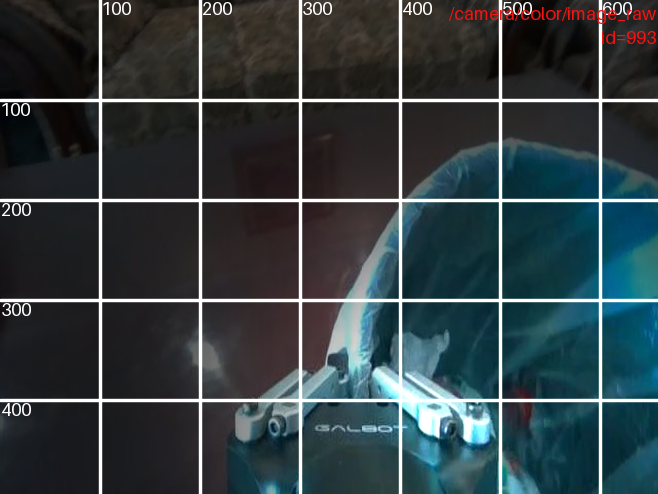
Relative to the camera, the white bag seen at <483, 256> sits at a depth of 0.281 metres.
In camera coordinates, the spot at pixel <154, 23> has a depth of 1.339 metres.
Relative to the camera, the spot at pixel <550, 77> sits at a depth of 1.146 metres.
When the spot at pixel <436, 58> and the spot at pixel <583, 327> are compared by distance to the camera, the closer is the spot at pixel <583, 327>.
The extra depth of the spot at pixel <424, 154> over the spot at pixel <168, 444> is 0.417 metres.
